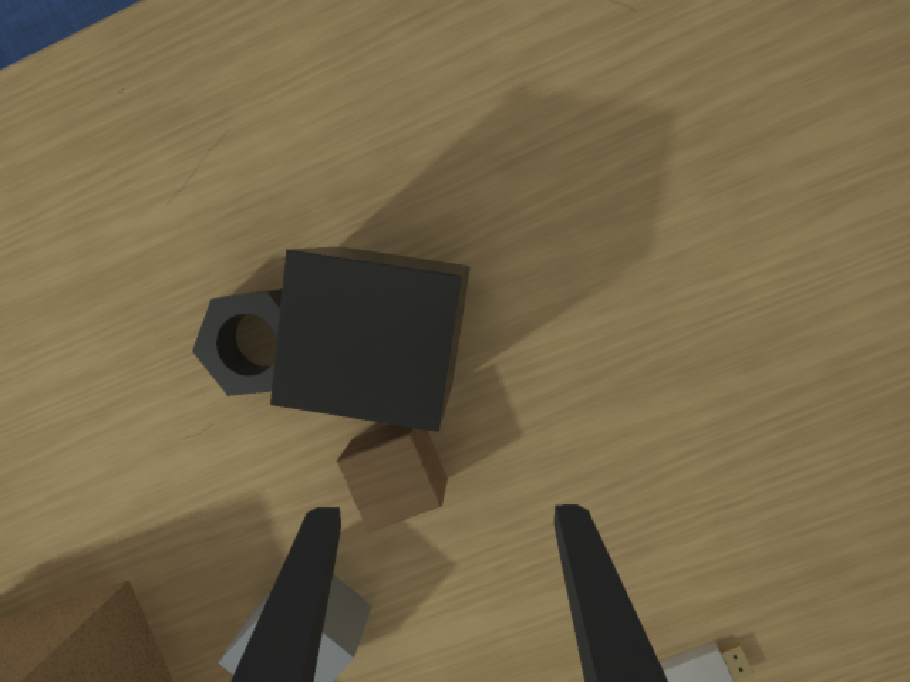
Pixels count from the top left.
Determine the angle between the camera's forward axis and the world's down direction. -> 9°.
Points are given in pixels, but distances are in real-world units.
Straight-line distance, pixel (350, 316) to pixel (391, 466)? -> 7.3 cm.
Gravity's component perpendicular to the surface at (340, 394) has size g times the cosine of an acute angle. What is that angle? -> 0°.
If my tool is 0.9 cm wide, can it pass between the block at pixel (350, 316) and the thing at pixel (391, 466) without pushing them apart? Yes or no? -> Yes.
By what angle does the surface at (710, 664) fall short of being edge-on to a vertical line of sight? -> 89°.
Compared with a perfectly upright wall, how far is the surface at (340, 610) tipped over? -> 0°.
